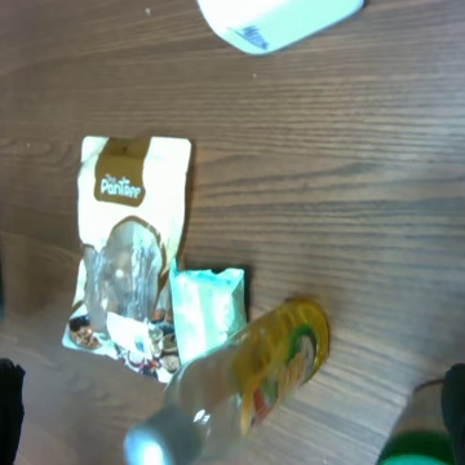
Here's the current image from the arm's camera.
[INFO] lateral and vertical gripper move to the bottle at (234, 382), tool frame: left: 1 centimeter / down: 10 centimeters
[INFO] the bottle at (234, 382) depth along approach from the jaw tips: 10 centimeters
